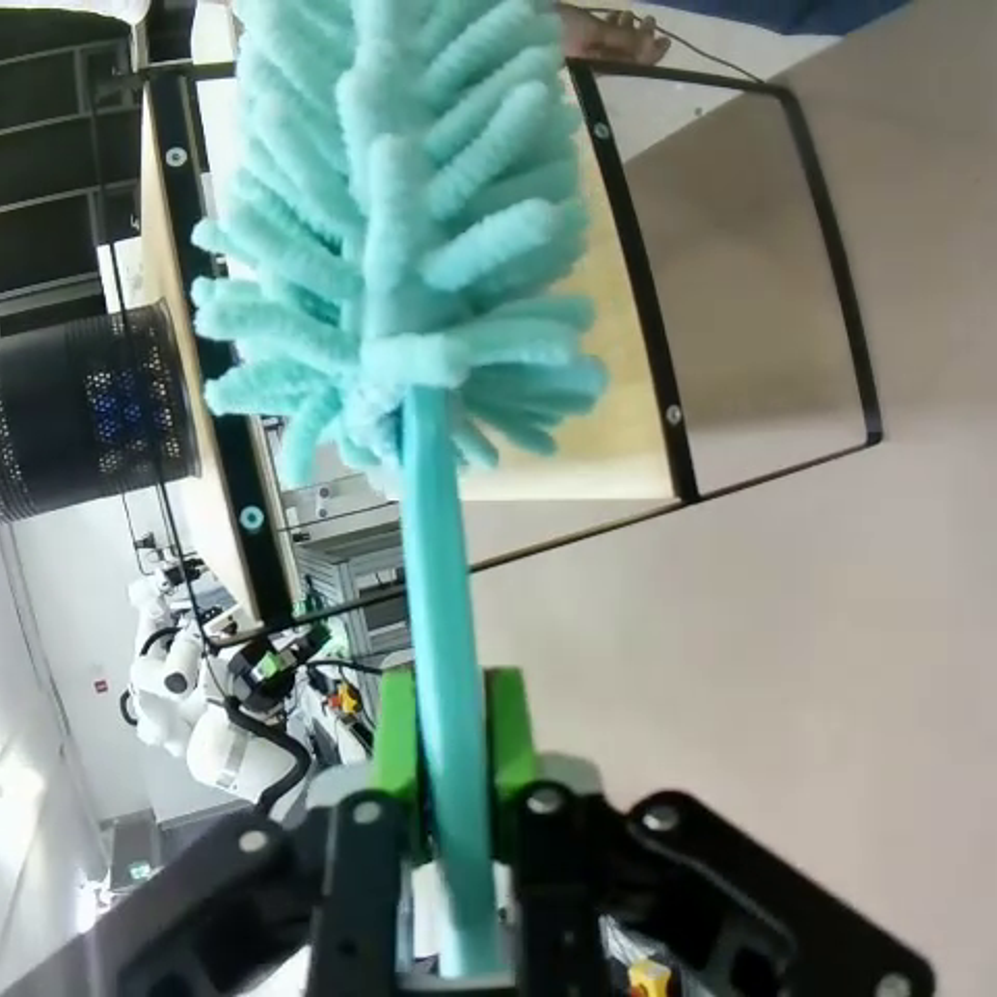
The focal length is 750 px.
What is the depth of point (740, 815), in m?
0.549
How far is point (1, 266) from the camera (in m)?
4.898
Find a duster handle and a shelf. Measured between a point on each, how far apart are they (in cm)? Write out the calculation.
Duster handle: at (439, 559), depth ~ 13.3 cm
Shelf: at (725, 289), depth ~ 44.3 cm
Offset in the image plane ~ 25.1 cm
Depth offset = 44.3 - 13.3 = 31.0 cm
Distance = sqrt(offset in the image plane**2 + depth offset**2) = sqrt(25.1**2 + 31.0**2) = 39.9 cm
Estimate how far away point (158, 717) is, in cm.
202.8
